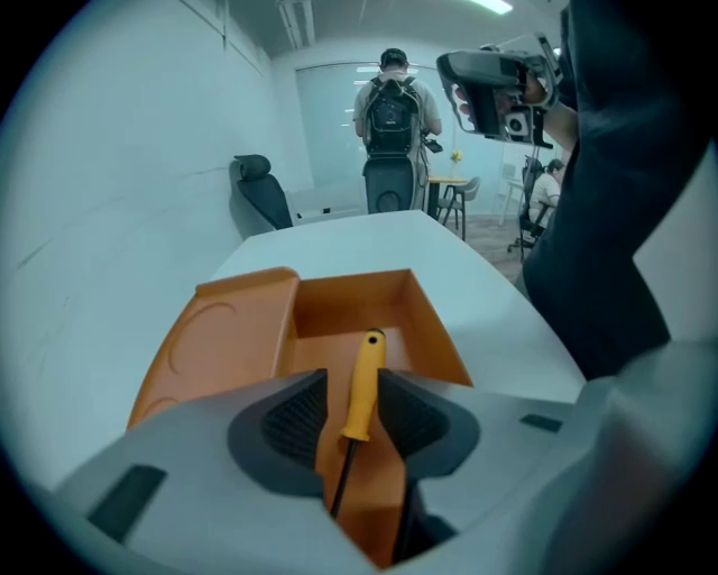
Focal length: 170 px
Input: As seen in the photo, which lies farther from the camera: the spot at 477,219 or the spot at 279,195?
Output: The spot at 477,219
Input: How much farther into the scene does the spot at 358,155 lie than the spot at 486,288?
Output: 180.6 cm
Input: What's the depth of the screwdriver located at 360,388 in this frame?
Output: 12.1 cm
